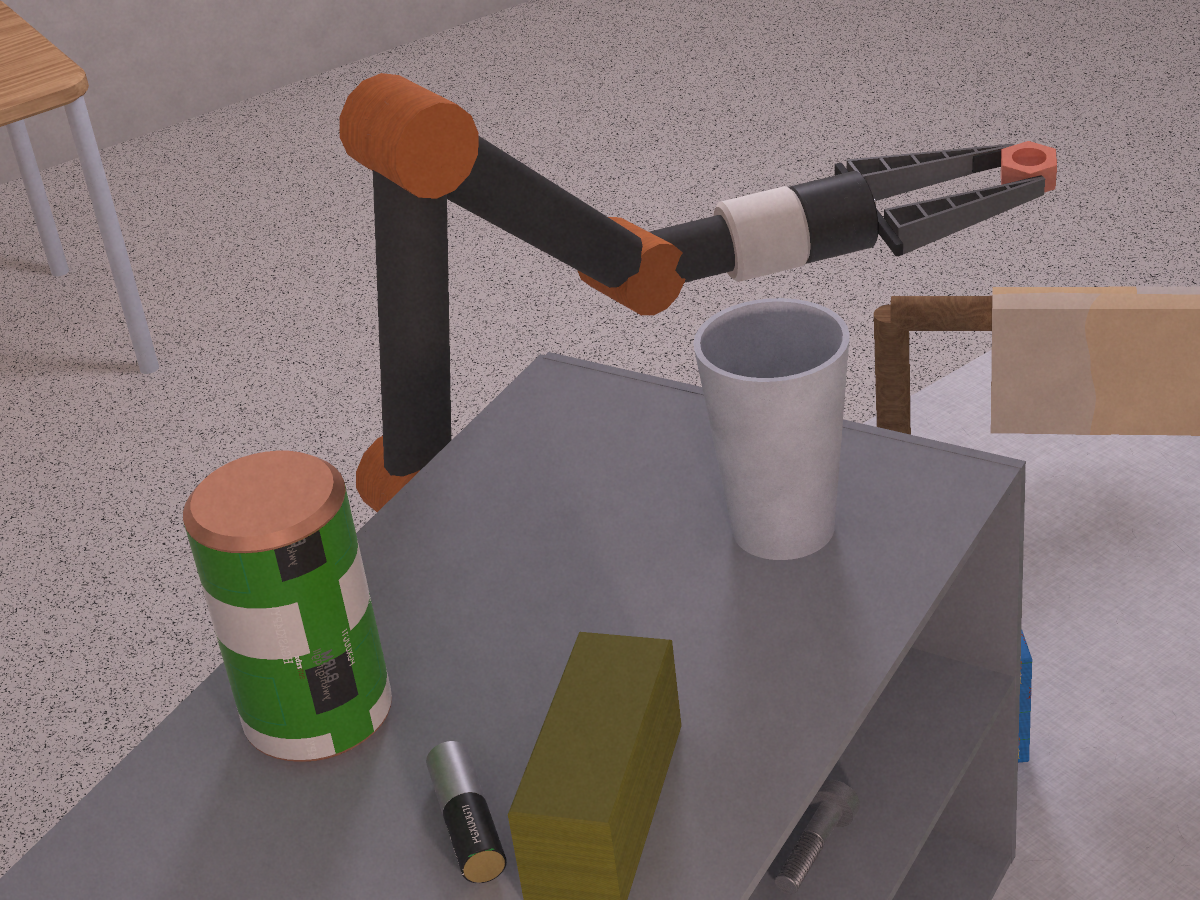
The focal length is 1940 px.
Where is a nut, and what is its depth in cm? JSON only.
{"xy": [1029, 163], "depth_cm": 141.7}
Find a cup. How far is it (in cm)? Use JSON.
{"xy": [776, 419], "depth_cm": 85.0}
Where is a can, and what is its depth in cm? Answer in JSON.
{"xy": [289, 604], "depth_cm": 77.4}
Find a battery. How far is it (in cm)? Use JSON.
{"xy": [466, 812], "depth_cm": 76.8}
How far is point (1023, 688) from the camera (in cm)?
113.1
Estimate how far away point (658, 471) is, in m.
0.97
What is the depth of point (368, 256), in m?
3.04
